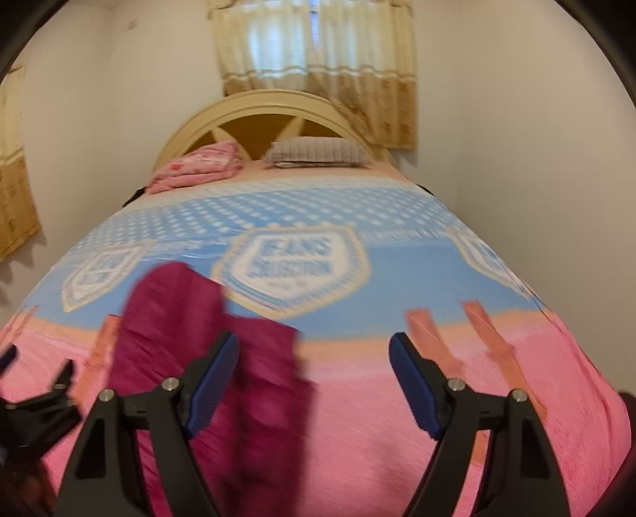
Q1. What's the camera's distance to the folded pink blanket at <199, 165> (m)?
A1. In camera coordinates, the folded pink blanket at <199, 165> has a depth of 1.19 m.

Q2. For the log: distance between the cream arched headboard at <274, 115> and the folded pink blanket at <199, 165> (m)?
A2. Measured point to point, the cream arched headboard at <274, 115> and the folded pink blanket at <199, 165> are 0.63 m apart.

Q3. Find the distance between the spot at pixel <227, 80> and the striped pillow at <318, 153>. Use m.
A3. The vector from the spot at pixel <227, 80> to the striped pillow at <318, 153> has a length of 0.91 m.

Q4. i need the depth for the spot at pixel <364, 180>
Use m.
A4. From the viewpoint of this photo, the spot at pixel <364, 180> is 1.07 m away.

Q5. What's the distance to the spot at pixel <217, 129> from the camera position (m)?
A5. From the viewpoint of this photo, the spot at pixel <217, 129> is 1.42 m away.

